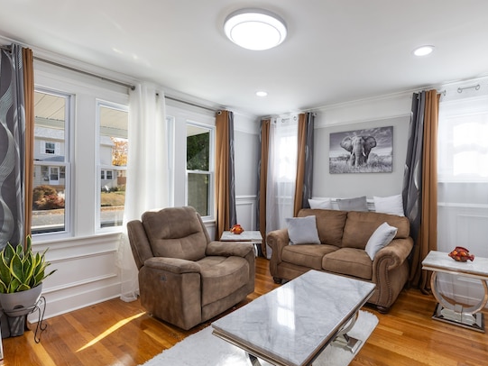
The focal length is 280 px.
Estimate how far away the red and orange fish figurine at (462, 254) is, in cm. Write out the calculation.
Endpoints: (448, 254), (473, 254)
Actual size ≈ 24.6 cm
Apparent size = 473 - 448 = 25 px
Distance = focal length × actual size / apparent size = 280 × 24.6 / 25 = 275.5 cm
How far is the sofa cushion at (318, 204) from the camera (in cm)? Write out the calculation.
Endpoints: (309, 204), (331, 204)
Actual size ≈ 33.1 cm
Apparent size = 331 - 309 = 22 px
Distance = focal length × actual size / apparent size = 280 × 33.1 / 22 = 421.3 cm
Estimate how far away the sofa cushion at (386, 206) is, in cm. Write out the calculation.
Endpoints: (373, 205), (403, 205)
Actual size ≈ 37.4 cm
Apparent size = 403 - 373 = 30 px
Distance = focal length × actual size / apparent size = 280 × 37.4 / 30 = 349.1 cm
